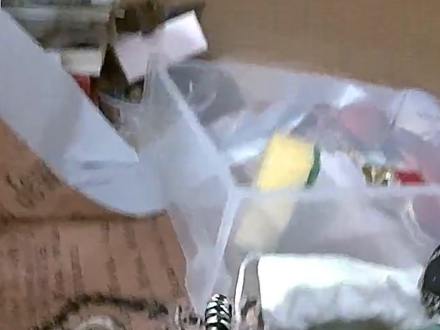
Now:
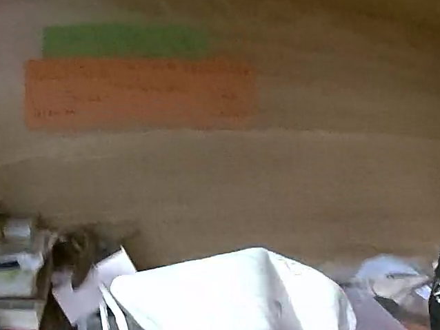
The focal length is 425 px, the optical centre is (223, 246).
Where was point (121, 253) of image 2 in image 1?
[189, 15]
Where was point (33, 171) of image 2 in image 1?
out of view
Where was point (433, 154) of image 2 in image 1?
out of view
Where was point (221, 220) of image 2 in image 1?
[278, 17]
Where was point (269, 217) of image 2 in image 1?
[322, 25]
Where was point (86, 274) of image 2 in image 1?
[154, 28]
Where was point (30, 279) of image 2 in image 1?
[106, 14]
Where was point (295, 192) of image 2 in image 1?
[348, 6]
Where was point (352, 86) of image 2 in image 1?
out of view
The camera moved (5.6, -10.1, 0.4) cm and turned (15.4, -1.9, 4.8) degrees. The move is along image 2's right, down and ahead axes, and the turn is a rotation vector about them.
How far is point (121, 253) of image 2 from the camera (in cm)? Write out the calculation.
Match in image 1: (189, 15)
Lens distortion: too large to triangulate
Depth ~ 34.0 cm
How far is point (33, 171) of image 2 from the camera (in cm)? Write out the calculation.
Match in image 1: out of view, so can't triangulate
Depth ~ 35.0 cm
